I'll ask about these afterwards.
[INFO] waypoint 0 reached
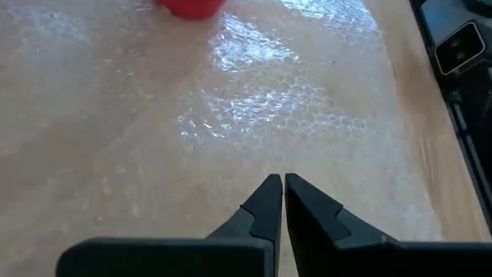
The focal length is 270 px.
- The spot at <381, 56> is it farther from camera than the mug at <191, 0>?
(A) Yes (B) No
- (A) Yes
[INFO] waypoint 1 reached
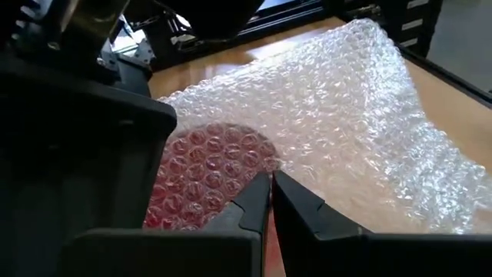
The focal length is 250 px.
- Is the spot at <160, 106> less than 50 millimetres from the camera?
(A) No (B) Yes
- (A) No
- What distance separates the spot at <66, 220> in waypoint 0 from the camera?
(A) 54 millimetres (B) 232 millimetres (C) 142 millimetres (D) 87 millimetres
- (C) 142 millimetres
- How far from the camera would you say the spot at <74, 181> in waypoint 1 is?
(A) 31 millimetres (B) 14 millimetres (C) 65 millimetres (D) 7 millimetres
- (C) 65 millimetres
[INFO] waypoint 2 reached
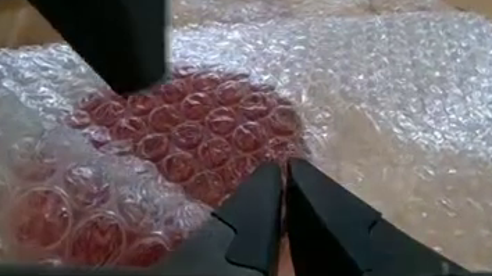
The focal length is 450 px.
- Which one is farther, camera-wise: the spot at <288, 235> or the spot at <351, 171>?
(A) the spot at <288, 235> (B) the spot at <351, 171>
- (B) the spot at <351, 171>
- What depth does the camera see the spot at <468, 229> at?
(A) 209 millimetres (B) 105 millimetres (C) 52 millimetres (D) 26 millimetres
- (A) 209 millimetres
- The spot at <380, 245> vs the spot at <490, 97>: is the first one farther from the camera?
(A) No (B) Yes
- (A) No
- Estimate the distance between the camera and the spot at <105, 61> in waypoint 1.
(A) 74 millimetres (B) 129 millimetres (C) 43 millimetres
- (A) 74 millimetres
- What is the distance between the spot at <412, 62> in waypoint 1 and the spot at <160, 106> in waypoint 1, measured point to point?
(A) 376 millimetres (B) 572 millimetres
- (A) 376 millimetres
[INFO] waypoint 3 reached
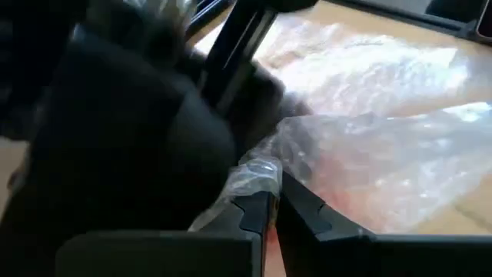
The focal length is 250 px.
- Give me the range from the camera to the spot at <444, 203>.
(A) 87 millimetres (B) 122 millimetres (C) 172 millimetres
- (C) 172 millimetres
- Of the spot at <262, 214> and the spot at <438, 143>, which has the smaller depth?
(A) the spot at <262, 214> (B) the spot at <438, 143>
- (A) the spot at <262, 214>
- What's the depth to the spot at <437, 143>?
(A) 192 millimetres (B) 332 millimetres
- (A) 192 millimetres
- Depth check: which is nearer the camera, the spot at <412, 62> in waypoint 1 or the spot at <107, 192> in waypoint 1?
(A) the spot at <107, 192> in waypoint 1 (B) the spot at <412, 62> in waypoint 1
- (A) the spot at <107, 192> in waypoint 1
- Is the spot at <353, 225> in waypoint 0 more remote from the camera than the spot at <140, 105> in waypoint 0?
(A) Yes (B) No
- (B) No
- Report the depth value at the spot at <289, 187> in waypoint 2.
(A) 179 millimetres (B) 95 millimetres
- (B) 95 millimetres
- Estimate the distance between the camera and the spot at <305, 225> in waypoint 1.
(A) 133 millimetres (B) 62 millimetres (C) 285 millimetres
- (B) 62 millimetres
